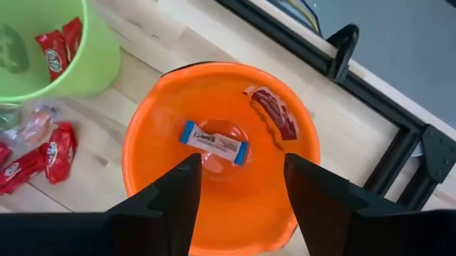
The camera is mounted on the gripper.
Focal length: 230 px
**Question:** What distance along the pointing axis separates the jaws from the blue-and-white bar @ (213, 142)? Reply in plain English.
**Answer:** 19.0 centimeters along the approach axis.

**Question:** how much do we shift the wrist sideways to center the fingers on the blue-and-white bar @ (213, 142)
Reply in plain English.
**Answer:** Looks like 2.9 centimeters to the left.

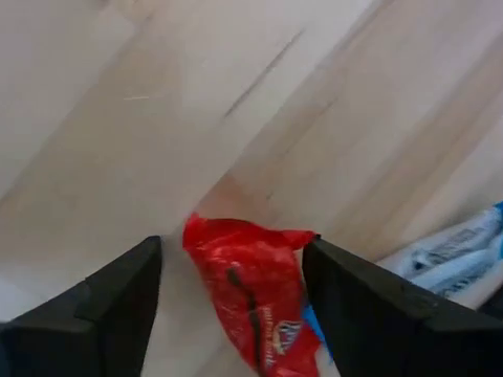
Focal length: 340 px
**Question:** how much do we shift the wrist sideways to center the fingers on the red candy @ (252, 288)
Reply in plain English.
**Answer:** Looks like 0.4 centimeters to the right.

